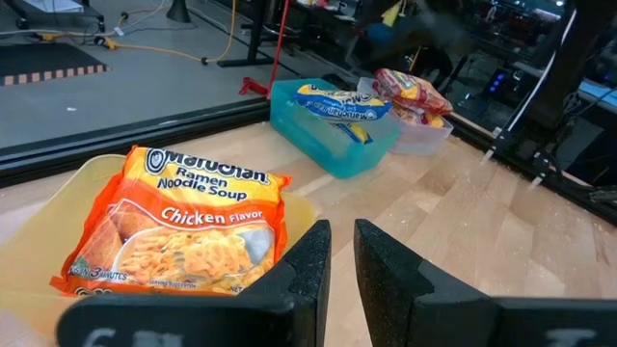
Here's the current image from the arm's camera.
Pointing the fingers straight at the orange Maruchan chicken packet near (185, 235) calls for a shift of 9.3 cm to the left and 5.1 cm down.
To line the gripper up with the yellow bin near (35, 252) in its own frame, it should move 17.9 cm to the left and 5.3 cm down.
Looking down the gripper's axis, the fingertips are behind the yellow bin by 6.5 cm.
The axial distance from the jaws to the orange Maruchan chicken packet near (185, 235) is 8.1 cm.
